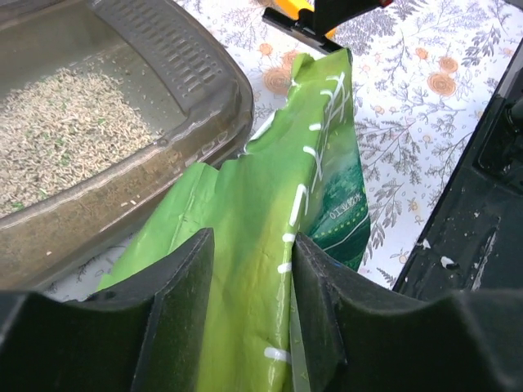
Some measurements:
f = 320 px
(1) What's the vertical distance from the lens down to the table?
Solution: 12 in
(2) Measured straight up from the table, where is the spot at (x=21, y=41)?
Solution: 2 in
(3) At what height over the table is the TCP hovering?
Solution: 7 in
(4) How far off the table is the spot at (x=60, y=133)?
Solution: 1 in
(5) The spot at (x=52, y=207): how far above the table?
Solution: 4 in
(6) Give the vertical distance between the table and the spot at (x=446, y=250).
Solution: 0 in
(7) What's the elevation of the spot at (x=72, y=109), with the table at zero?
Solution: 1 in
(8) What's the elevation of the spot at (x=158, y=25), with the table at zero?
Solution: 3 in
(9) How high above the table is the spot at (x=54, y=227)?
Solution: 4 in
